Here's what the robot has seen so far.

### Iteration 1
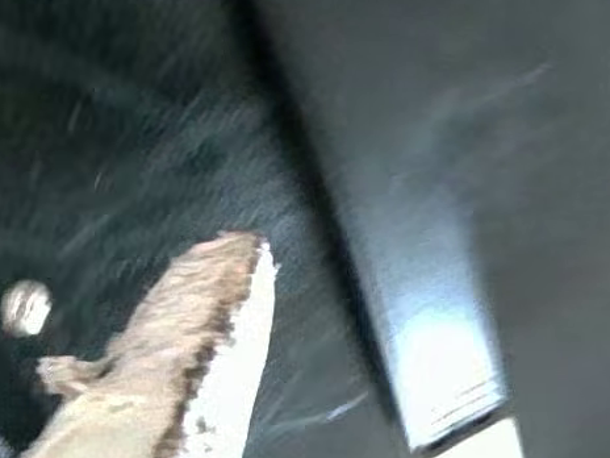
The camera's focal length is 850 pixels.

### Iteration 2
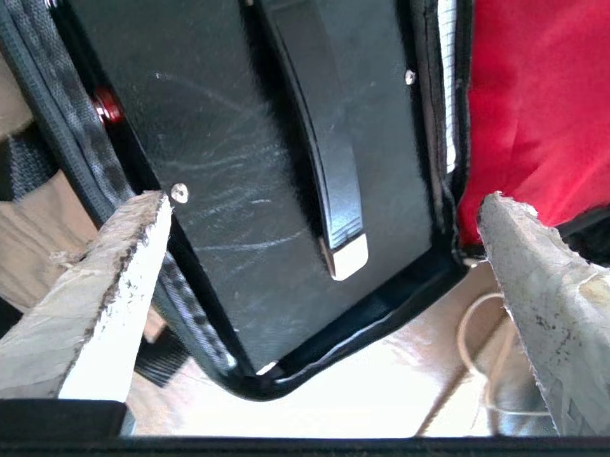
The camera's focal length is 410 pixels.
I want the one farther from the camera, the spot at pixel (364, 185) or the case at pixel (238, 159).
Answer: It would be the spot at pixel (364, 185).
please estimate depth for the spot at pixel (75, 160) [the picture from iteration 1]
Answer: Roughly 0.174m.
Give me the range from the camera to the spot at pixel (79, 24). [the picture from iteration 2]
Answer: The camera is 0.142m from the spot at pixel (79, 24).
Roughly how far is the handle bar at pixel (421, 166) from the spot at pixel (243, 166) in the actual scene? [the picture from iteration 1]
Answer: I'd say 0.038m.
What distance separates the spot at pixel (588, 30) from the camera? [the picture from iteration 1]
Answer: Somewhere near 0.185m.
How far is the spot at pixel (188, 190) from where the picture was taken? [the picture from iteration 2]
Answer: Roughly 0.192m.
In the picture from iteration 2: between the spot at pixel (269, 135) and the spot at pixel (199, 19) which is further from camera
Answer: The spot at pixel (269, 135) is further.
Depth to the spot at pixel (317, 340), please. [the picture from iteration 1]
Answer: About 0.199m.
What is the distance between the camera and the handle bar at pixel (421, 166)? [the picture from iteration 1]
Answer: 0.188m or so.
